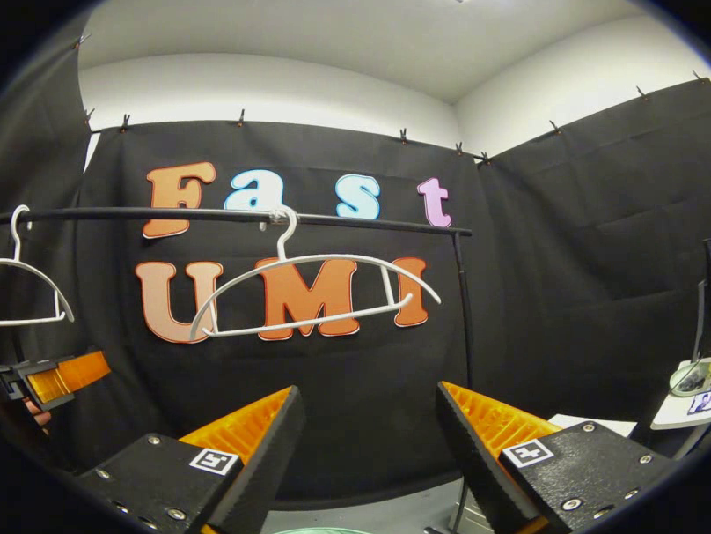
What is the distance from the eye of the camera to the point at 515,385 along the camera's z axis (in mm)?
1242

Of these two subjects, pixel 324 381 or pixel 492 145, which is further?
pixel 492 145

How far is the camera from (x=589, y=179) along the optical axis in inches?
37.70

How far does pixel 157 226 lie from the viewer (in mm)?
813

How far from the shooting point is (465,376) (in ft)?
3.976

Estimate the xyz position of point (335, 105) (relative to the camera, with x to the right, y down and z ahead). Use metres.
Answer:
(-0.175, -1.549, 2.013)

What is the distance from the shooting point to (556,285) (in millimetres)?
1137

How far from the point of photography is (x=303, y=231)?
3.370 feet

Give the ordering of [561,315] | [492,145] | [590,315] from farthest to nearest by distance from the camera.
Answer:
[492,145] → [561,315] → [590,315]

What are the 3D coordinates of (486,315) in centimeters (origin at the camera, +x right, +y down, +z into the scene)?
(67.4, 29.1, 132.4)

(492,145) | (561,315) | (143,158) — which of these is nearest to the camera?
(143,158)

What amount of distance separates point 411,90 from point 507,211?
2019 millimetres

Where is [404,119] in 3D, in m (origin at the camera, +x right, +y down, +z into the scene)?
(0.457, -1.579, 2.291)

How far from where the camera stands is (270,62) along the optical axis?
1748 millimetres

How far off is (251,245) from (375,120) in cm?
191.4

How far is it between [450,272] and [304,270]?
69.2cm

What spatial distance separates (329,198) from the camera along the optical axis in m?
1.098

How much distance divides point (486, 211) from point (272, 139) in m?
1.220

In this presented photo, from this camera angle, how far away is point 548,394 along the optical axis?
1055 millimetres

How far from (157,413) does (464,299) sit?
1.178 m

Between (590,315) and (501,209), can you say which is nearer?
(590,315)

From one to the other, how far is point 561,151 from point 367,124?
1603 mm
